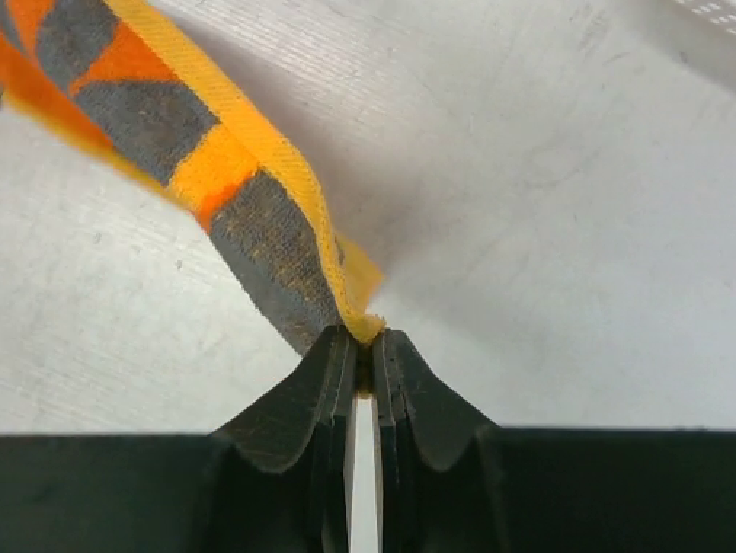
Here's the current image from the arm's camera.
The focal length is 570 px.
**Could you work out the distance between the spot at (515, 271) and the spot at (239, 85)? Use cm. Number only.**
20.1

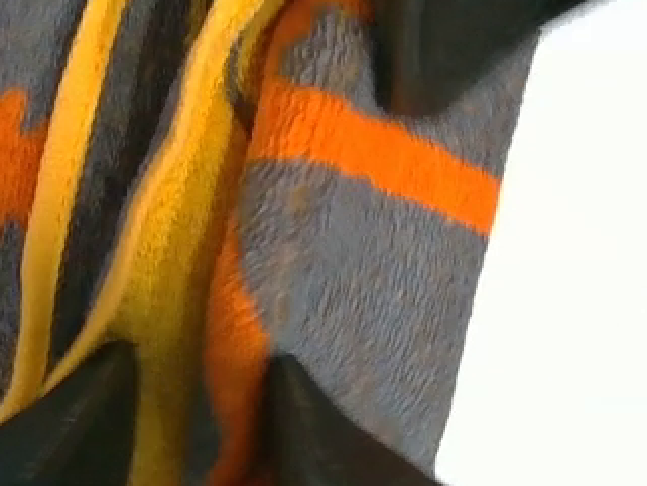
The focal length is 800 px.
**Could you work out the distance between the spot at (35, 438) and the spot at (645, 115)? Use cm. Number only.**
23.2

